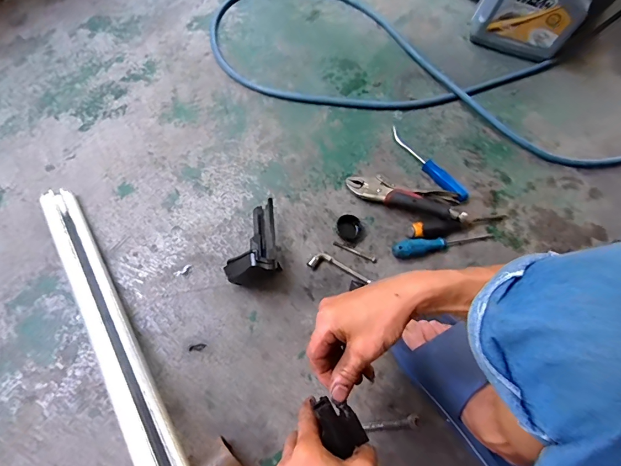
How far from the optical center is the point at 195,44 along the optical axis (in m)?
0.89

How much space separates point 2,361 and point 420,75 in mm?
930

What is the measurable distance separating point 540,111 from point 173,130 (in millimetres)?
784

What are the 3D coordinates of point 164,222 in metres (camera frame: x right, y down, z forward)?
(-0.252, -0.018, 0.661)

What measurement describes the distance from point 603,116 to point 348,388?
872 mm

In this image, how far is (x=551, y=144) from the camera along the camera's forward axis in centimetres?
82.1

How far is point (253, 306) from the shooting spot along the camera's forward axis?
1.998 feet

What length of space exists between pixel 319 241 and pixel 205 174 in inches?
9.75

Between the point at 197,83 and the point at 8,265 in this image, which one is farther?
the point at 197,83

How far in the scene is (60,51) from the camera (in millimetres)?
876

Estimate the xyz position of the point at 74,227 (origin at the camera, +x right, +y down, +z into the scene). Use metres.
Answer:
(-0.384, -0.008, 0.620)

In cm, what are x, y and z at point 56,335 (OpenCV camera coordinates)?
(-37.9, 15.4, 56.4)

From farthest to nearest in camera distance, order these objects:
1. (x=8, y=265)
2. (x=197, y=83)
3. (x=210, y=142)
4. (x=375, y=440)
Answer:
1. (x=197, y=83)
2. (x=210, y=142)
3. (x=8, y=265)
4. (x=375, y=440)

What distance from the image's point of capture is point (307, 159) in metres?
0.74

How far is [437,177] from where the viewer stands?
735mm

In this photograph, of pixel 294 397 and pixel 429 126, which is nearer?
pixel 294 397

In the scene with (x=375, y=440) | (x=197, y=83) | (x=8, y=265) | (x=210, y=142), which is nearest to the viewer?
(x=375, y=440)

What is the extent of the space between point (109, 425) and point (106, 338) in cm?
12.0

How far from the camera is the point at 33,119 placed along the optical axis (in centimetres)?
78.2

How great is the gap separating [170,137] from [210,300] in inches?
13.62

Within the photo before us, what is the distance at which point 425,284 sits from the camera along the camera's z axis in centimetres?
38.1

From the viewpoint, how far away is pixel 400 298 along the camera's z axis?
0.37 metres

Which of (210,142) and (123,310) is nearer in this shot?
(123,310)
